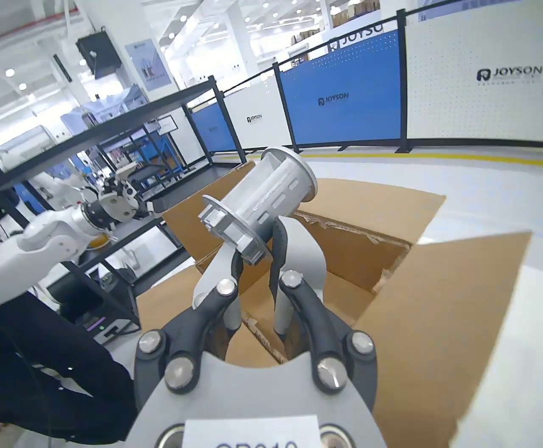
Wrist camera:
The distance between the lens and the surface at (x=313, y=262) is 0.10 m.
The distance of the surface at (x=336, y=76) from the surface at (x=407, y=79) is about 0.72 m.
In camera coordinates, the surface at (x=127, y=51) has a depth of 2.95 m.
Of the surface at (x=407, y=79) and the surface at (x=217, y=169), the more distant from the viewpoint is the surface at (x=407, y=79).
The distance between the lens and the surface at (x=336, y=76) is 2.14 m.
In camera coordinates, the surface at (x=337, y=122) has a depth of 2.45 m.
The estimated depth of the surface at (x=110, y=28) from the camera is 2.64 m.
